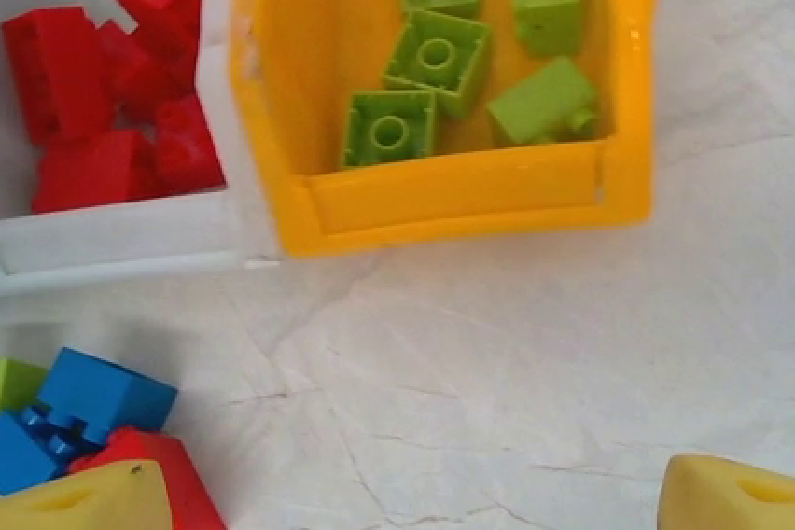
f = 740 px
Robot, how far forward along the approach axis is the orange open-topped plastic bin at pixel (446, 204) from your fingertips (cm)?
14.1 cm
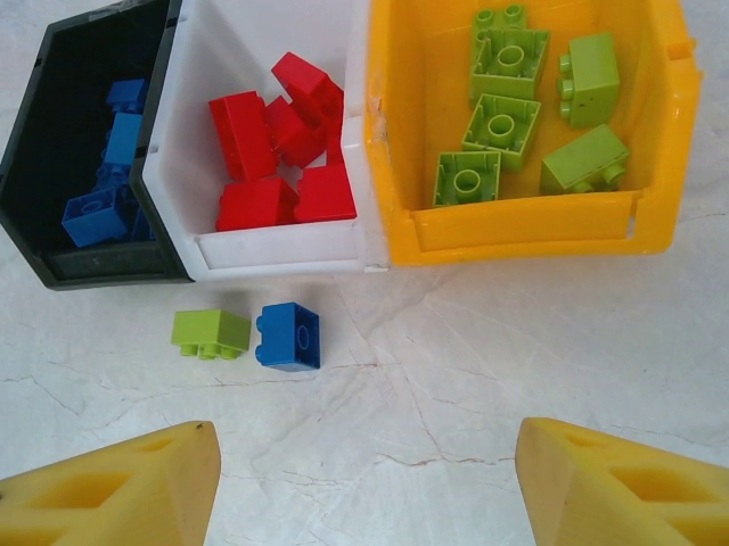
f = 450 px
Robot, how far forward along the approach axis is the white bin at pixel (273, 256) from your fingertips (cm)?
14.7 cm
